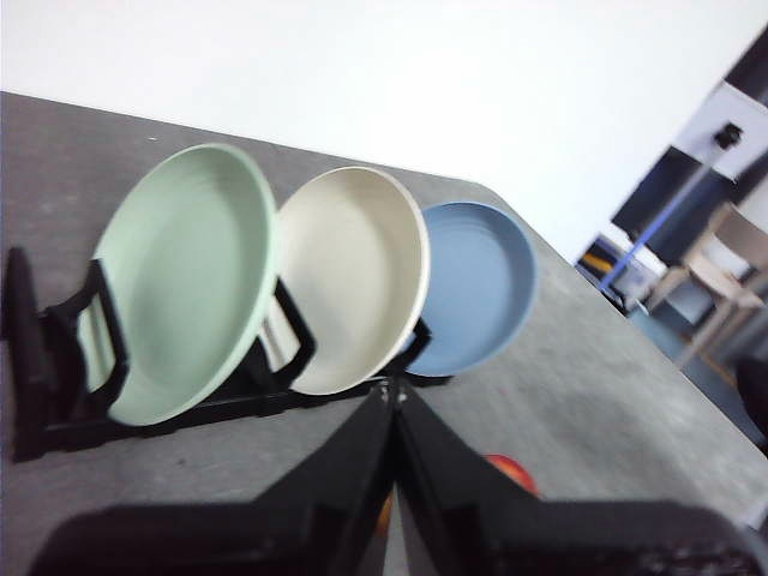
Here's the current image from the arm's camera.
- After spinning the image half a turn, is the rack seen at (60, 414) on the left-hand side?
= no
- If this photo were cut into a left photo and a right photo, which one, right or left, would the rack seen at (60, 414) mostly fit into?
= left
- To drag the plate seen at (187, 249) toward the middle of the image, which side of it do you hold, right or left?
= right
